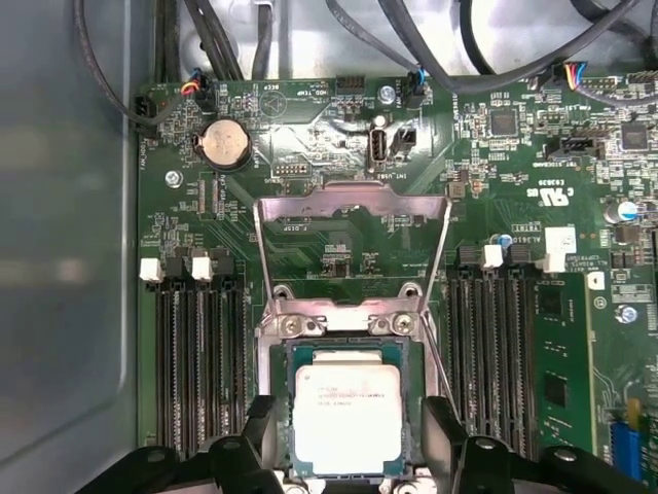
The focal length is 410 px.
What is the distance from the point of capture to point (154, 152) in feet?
0.59

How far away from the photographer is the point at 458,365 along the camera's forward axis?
0.562 feet

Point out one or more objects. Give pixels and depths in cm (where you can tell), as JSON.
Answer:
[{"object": "cover", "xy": [353, 193]}, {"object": "socket", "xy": [289, 358], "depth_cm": 16.9}, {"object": "chip", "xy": [348, 416], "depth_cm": 16.4}]

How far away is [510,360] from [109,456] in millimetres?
165

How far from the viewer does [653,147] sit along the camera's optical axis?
0.587 feet

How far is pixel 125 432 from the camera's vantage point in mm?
167

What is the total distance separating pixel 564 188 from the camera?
17.8 centimetres

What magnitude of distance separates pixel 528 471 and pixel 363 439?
0.241ft

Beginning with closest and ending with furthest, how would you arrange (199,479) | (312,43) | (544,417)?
(199,479) → (544,417) → (312,43)

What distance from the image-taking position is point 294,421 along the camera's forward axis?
0.16m

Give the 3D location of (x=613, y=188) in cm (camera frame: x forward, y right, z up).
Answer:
(17.8, 12.6, 2.8)

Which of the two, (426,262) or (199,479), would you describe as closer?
(199,479)

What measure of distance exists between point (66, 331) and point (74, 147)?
2.45 inches

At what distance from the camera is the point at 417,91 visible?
0.547 feet

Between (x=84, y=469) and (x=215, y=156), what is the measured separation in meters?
0.13

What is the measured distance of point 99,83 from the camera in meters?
0.15

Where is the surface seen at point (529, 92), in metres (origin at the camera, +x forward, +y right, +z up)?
(0.181, 0.091, 0.071)
